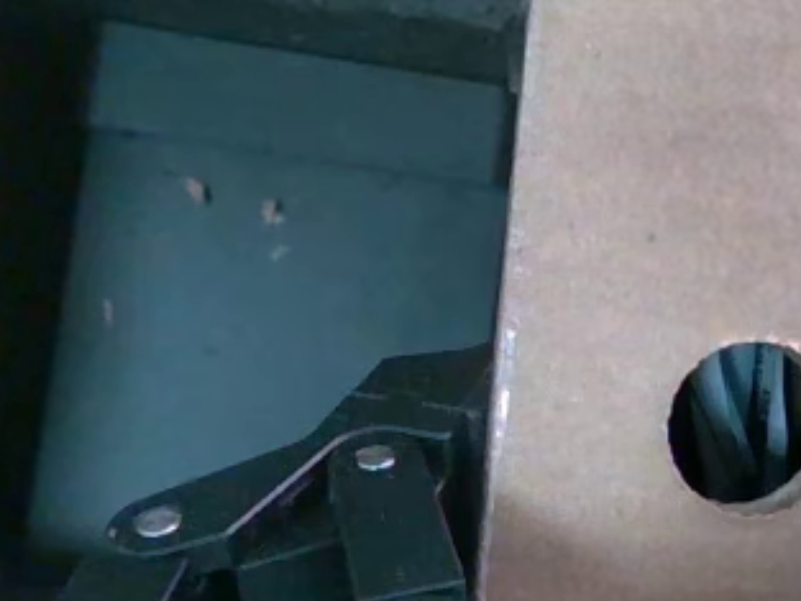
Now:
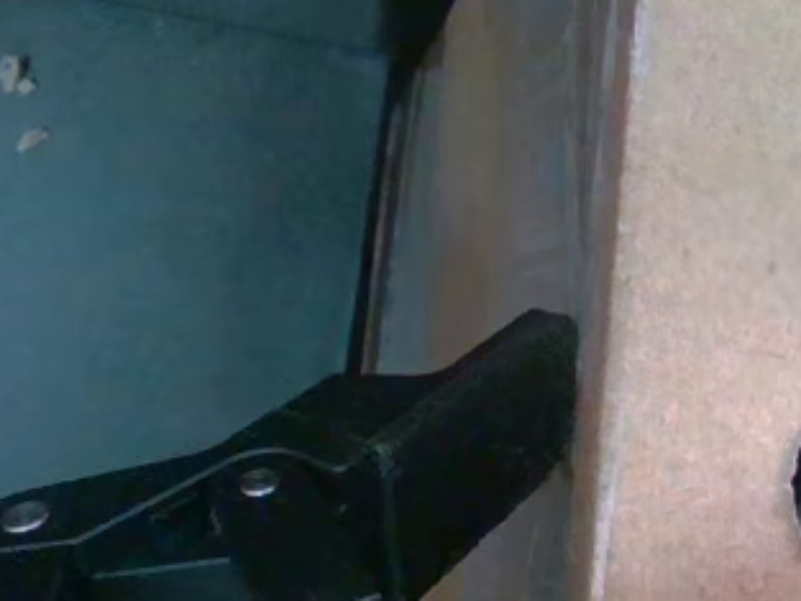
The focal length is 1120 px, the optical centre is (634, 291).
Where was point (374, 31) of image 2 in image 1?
[492, 172]
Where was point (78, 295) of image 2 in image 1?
[305, 351]
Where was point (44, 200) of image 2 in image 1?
[287, 290]
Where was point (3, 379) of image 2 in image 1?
[258, 407]
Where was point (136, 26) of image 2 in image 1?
[345, 178]
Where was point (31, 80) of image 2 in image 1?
[282, 214]
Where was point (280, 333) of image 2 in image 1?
hidden
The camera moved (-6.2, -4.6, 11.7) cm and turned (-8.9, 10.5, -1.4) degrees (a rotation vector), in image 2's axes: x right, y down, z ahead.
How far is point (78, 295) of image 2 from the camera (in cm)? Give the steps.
Match in image 1: (305, 351)
Lens distortion: small
Corrected for the turn = (305, 351) rotated by (8.9, -10.5, 1.4) degrees = (65, 163)
Parallax in y = 163 − 295 = -132 px
Pixels from centre = 163 − 291 = -128 px
Depth = (focal length × move down − pixels from centre × move ahead) ÷ parallax = (1120 × (-4.6) − (-128) × 11.7) ÷ (-132) = (-5152 − (-1497.6)) ÷ (-132) = -3654.4 ÷ (-132) = 27.7 cm
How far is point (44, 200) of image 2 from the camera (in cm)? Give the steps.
Match in image 1: (287, 290)
Lens distortion: small
Corrected for the turn = (287, 290) rotated by (8.9, -10.5, 1.4) degrees = (41, 95)
Parallax in y = 95 − 200 = -105 px
Pixels from centre = 95 − 291 = -196 px
Depth = (focal length × move down − pixels from centre × move ahead) ÷ parallax = (1120 × (-4.6) − (-196) × 11.7) ÷ (-105) = (-5152 − (-2293.2)) ÷ (-105) = -2858.8 ÷ (-105) = 27.2 cm
